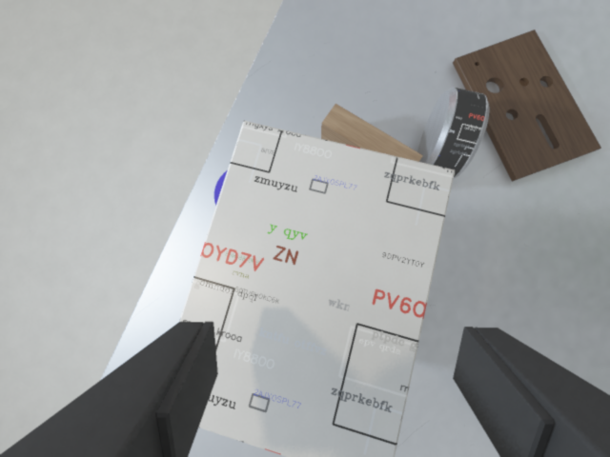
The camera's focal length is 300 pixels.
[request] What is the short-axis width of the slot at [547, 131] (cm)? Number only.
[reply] 1
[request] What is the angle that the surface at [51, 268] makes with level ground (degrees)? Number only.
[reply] 0
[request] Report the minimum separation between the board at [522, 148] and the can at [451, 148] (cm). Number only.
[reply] 4
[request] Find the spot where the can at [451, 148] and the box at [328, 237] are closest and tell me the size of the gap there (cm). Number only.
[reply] 8
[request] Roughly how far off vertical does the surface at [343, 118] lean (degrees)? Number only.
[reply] 90
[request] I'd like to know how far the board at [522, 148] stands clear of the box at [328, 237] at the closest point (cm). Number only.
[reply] 17
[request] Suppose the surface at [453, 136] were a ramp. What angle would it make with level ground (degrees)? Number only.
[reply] 29
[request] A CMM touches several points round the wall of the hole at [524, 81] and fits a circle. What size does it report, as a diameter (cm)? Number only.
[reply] 1
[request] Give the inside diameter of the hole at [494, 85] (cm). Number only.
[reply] 2
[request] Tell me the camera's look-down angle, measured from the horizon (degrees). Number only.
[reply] 81
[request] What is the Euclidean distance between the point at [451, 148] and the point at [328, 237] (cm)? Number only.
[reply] 21
